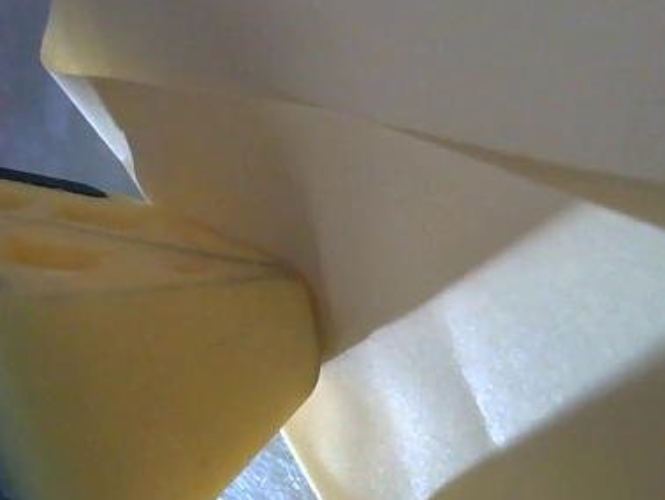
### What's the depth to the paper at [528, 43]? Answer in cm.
Roughly 5.8 cm.

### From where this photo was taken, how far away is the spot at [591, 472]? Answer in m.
0.064 m.

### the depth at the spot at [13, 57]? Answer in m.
Estimated at 0.122 m.

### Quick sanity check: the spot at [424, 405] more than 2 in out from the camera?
Yep.

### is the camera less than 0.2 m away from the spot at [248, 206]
Yep.

